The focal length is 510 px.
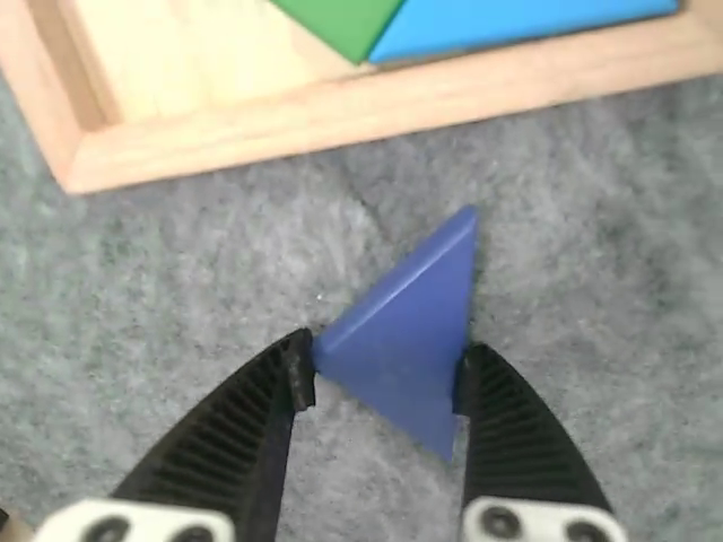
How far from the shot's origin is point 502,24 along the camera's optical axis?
8.3 centimetres

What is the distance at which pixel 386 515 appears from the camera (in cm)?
15.1

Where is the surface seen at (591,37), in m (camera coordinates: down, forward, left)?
(-0.039, 0.085, -0.037)

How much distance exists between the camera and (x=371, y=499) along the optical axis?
14.8 cm

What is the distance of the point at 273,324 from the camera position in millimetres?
122

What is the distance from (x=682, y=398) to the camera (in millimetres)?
127

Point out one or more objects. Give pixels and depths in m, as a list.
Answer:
- wooden tray (340, 107): 0.091 m

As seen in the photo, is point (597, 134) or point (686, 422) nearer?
point (597, 134)

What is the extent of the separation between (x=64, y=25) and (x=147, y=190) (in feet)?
0.11

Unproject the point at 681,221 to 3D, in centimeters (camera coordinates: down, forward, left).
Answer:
(-1.0, 10.6, -6.4)

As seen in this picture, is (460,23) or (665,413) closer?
(460,23)

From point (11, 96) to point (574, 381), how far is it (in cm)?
13.8

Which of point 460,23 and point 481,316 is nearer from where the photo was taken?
point 460,23

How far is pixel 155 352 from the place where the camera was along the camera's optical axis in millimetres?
127

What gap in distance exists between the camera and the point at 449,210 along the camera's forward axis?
0.11 m

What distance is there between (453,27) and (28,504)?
17.8 centimetres

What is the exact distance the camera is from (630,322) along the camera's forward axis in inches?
4.64

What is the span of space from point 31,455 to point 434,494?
116 mm
